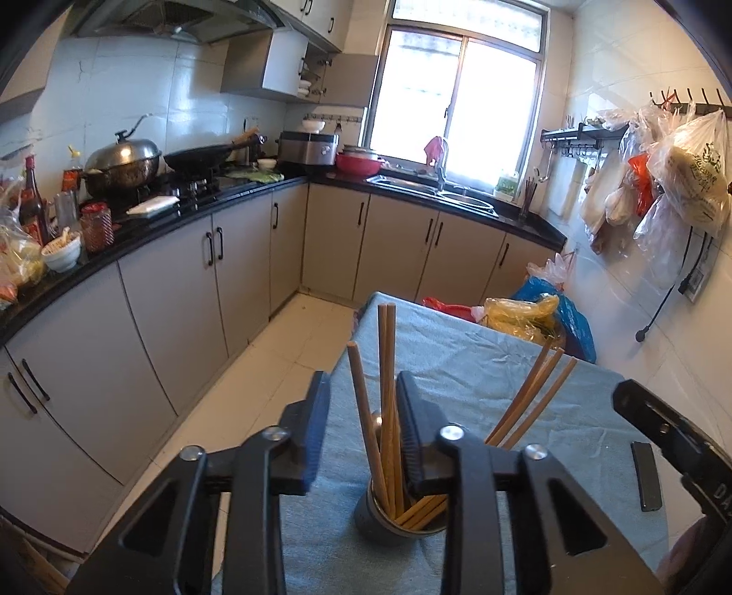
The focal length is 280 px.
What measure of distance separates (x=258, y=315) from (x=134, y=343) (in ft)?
2.57

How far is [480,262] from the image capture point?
1405mm

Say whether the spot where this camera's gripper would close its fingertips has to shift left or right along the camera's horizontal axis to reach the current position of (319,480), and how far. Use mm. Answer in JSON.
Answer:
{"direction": "left", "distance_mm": 47}

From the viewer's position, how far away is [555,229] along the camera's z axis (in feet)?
4.33

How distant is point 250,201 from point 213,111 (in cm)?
75.3

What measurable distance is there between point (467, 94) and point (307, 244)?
1543 mm

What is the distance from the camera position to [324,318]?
65.74 inches

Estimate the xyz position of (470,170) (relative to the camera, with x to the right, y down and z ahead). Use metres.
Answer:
(0.756, -0.971, 1.730)

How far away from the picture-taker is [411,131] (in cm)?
172.7

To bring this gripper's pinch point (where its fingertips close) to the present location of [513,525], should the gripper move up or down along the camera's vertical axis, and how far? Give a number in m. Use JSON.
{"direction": "down", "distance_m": 0.026}

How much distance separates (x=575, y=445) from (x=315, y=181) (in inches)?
61.82

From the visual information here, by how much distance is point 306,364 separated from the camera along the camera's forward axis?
1.35 meters

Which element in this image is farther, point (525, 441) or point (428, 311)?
point (428, 311)

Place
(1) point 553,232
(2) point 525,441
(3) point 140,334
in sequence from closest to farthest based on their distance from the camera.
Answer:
(2) point 525,441, (3) point 140,334, (1) point 553,232

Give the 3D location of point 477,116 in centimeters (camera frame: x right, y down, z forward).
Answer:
(78.9, -132.3, 150.5)

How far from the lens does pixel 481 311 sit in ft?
3.02

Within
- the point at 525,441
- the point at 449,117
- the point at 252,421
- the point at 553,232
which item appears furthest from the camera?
the point at 449,117

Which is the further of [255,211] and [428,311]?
[255,211]

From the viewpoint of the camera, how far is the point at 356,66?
4.688 ft

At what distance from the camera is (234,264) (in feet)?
3.47

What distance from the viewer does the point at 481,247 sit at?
136.5cm

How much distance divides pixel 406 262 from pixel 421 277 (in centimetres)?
12.1

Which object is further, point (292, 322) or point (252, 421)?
point (292, 322)

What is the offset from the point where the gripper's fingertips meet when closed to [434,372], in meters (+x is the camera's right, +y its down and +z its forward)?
(0.115, 0.071, 0.304)

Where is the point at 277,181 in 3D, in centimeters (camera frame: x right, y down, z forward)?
(-39.6, -57.3, 116.0)

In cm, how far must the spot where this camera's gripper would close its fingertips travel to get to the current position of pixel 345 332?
147.7

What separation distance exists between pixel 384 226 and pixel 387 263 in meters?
0.22
